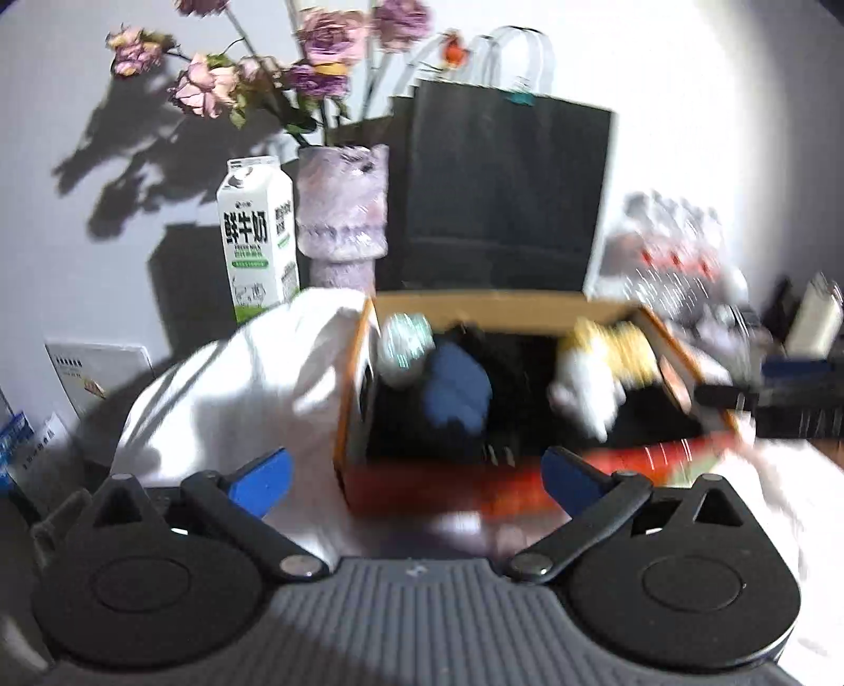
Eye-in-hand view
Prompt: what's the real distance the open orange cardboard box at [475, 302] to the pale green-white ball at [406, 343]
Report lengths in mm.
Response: 101 mm

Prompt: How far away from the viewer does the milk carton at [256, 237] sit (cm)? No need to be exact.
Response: 42 cm

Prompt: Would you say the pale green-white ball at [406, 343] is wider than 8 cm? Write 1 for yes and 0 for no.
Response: 0

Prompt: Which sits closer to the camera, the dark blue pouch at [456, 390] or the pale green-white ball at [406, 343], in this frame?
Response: the dark blue pouch

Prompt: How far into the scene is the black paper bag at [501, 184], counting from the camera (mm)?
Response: 444 mm

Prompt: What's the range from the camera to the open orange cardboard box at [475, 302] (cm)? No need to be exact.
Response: 42 cm

